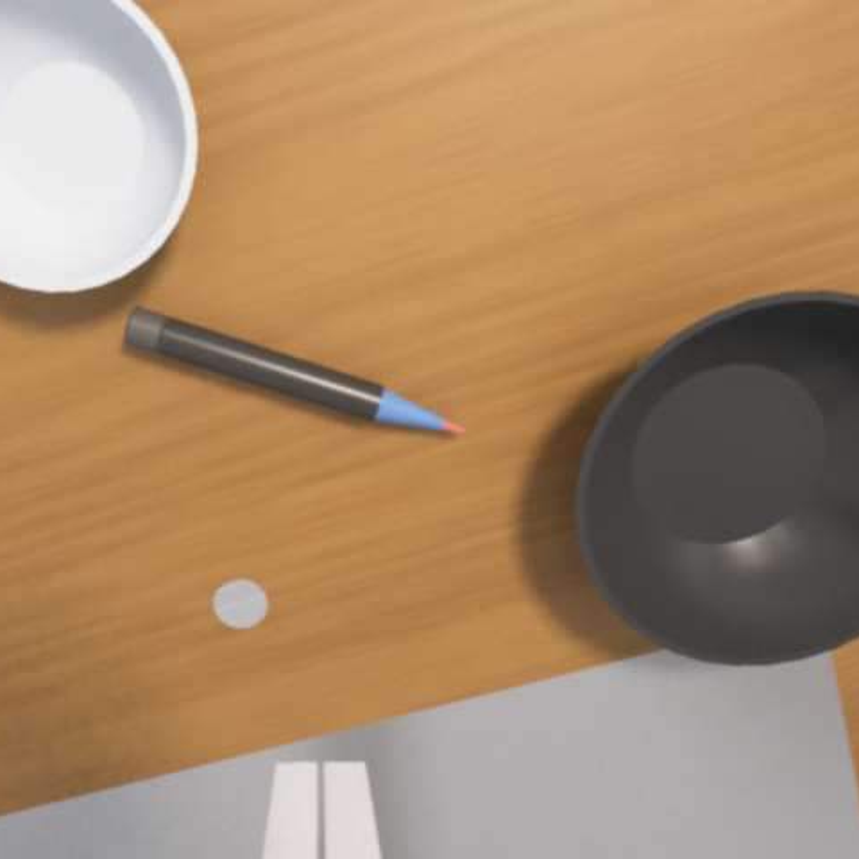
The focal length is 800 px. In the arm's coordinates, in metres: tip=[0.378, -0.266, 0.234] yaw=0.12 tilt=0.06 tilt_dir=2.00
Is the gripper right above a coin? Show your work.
Coin: at (240, 603)
Going straight down, the gripper lands at: (327, 404)
Error right in the image ≈ -0.035 m
Error up in the image ≈ -0.083 m
Image right, in the arm's axes = (cos(yaw), sin(yaw)) = (cos(0.12), sin(0.12)) = (0.993, 0.120)
Image up, in the arm's axes = (-sin(yaw), cos(yaw)) = (-0.120, 0.993)
Move = error right × image right + error up × image up = -0.035 × (0.993, 0.120) + (-0.083) × (-0.120, 0.993) = (-0.025, -0.087) m
New position = tip + move = (0.378, -0.266) + (-0.025, -0.087) = (0.353, -0.353) m
Distance to move = √((-0.025)² + (-0.087)²) = 0.091 m
Lined up (within 0.02 m)? 0.091 ≥ 0.02, so no
